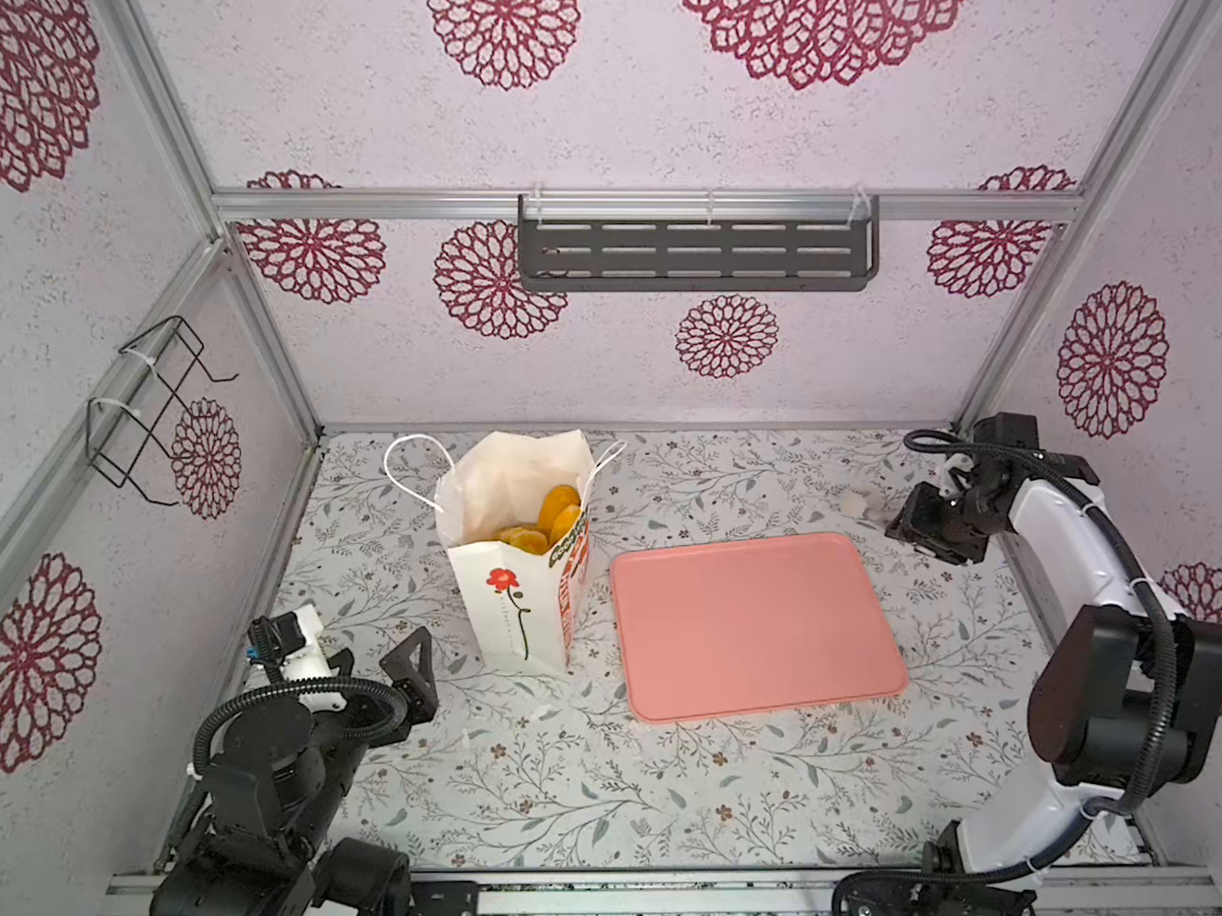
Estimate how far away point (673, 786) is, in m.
0.855
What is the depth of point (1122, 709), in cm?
48.1
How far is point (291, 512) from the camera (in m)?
1.183
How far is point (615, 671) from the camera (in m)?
0.946
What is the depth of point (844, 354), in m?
1.172
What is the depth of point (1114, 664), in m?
0.478
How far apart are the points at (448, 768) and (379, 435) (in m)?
0.619
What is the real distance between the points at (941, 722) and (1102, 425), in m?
0.468
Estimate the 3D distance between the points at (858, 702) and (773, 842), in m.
0.219
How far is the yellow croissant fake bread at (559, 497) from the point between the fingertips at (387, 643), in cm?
34.4
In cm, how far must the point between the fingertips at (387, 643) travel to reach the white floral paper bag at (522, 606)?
19.6
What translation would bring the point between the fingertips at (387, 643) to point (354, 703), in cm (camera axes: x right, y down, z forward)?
0.6, 2.7, -10.2
